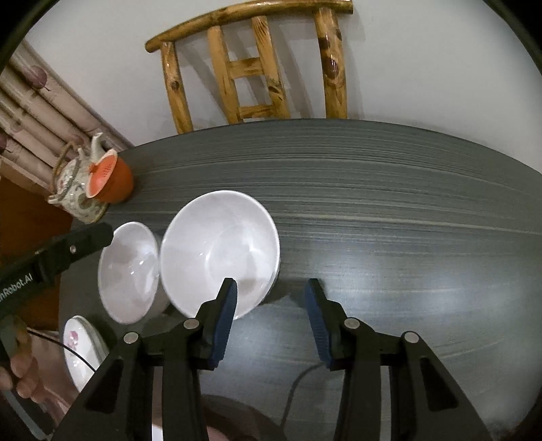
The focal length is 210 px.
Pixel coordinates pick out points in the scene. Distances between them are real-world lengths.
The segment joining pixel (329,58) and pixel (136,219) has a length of 39.1 centimetres.
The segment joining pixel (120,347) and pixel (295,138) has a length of 27.5 centimetres.
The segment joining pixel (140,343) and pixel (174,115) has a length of 44.4 centimetres.
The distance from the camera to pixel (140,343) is 6.1 centimetres.
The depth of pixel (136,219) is 27.7 centimetres.
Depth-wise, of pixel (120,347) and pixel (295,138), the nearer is pixel (120,347).
